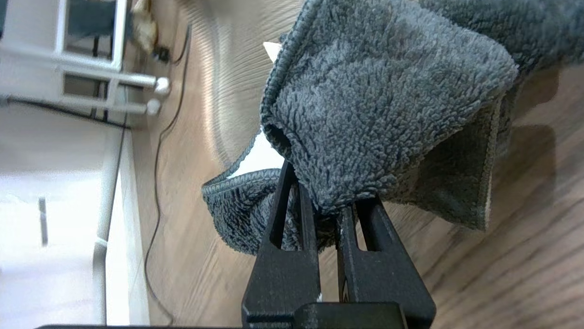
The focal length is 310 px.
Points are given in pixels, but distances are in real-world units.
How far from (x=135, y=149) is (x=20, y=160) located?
70.6 centimetres

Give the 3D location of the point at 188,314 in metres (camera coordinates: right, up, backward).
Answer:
(-0.243, -0.352, -0.720)

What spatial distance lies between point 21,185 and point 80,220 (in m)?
0.336

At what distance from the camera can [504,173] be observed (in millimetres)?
204

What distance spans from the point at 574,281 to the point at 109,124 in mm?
1759

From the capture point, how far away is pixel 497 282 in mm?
206

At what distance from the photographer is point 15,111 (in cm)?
141.9

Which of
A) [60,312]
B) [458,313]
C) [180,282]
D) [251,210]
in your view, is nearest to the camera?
[251,210]

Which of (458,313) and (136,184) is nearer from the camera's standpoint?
(458,313)

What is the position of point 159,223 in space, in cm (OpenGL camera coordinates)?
(-40.9, -18.3, -95.2)

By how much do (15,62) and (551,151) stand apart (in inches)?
45.83

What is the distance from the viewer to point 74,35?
35.68 inches

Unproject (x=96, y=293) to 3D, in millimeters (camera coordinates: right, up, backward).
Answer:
(-1197, -794, -1880)

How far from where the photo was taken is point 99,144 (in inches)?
63.89

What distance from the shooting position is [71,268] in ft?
6.273

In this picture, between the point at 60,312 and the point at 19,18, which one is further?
the point at 60,312

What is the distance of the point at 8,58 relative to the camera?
832mm

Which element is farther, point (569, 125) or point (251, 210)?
point (569, 125)

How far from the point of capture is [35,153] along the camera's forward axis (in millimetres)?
1543

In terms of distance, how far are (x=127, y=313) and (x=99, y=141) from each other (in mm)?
880

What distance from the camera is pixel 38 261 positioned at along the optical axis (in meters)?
1.815

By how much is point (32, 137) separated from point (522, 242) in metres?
1.932

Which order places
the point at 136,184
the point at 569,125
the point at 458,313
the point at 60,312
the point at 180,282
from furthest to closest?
1. the point at 60,312
2. the point at 136,184
3. the point at 180,282
4. the point at 458,313
5. the point at 569,125
